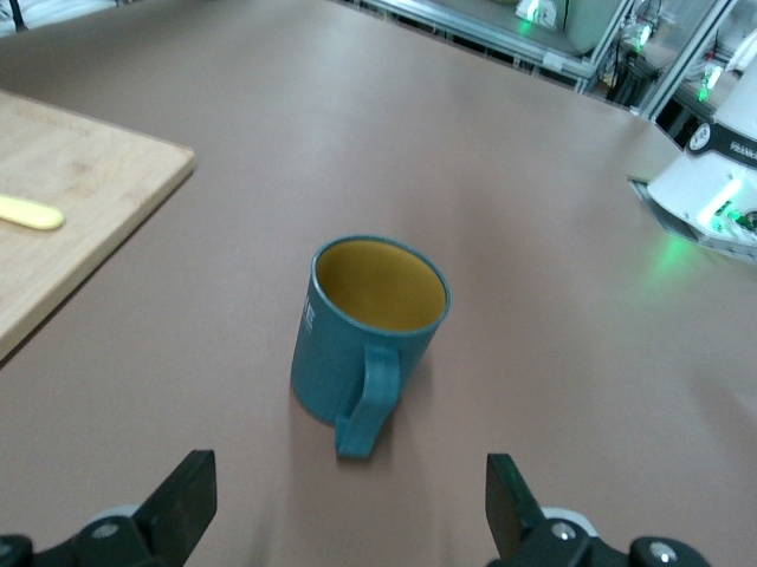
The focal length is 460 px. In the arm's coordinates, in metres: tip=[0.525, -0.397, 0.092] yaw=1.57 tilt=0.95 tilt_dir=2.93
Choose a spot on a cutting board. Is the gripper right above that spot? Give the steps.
Cutting board: at (84, 201)
Spot straight below the gripper: (309, 554)
Offset right in the image ≈ -0.201 m
Offset up in the image ≈ 0.227 m
Image right, in the arm's axes = (cos(yaw), sin(yaw)) = (cos(1.57), sin(1.57)) = (0.001, 1.000)
Image up, in the arm's axes = (-sin(yaw), cos(yaw)) = (-1.000, 0.001)
Move = offset right · image right + offset up · image up = -0.201 · (0.001, 1.000) + 0.227 · (-1.000, 0.001) = (-0.227, -0.201) m
New position = tip + move = (0.525, -0.397) + (-0.227, -0.201) = (0.298, -0.598) m
Length of the move = √((-0.227)² + (-0.201)²) = 0.303 m
Lined up (within 0.02 m)? 0.303 ≥ 0.02, so no
